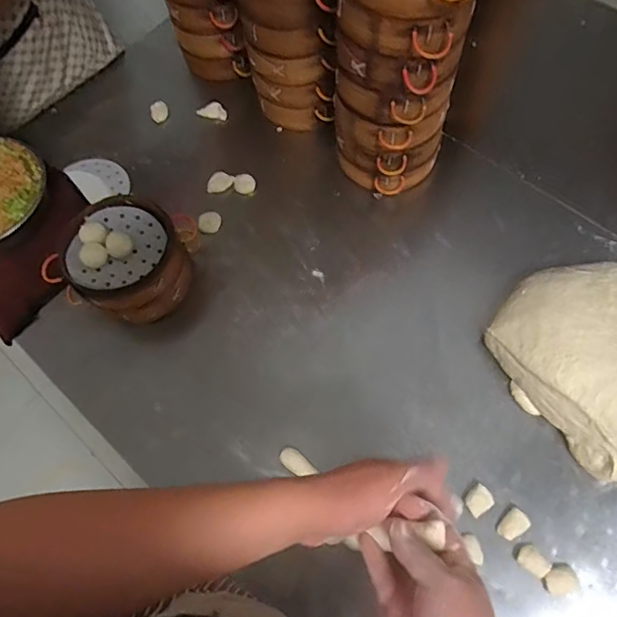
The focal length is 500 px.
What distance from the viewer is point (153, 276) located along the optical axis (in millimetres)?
727

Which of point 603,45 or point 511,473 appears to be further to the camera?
point 603,45

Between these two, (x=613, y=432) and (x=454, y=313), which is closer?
(x=613, y=432)

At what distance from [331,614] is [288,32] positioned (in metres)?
0.82

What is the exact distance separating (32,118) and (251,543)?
969mm

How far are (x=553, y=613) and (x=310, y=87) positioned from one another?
840 mm

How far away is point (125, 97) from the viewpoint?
1111mm

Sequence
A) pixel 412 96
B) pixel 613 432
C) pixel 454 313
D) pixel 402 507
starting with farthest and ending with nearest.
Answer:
pixel 454 313, pixel 412 96, pixel 613 432, pixel 402 507

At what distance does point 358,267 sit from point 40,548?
1.936ft

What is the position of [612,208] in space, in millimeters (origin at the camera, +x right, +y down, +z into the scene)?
(481, -157, 805)

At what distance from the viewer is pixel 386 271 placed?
0.80 meters

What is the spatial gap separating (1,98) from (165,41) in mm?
386

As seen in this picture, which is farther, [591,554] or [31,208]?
[31,208]

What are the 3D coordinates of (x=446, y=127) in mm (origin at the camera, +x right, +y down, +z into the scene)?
(250, -325, 924)

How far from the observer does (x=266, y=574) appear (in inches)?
24.16

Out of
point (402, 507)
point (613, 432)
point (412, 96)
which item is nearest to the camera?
point (402, 507)

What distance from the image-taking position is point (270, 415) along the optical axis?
0.73 meters

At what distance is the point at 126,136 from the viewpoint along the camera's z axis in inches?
44.61

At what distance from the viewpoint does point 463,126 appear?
91.5 centimetres

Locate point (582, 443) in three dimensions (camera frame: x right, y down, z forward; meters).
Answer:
(0.352, 0.173, 0.640)

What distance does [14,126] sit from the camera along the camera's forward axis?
976mm

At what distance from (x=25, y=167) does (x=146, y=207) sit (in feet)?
0.99

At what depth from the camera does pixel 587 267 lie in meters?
0.71
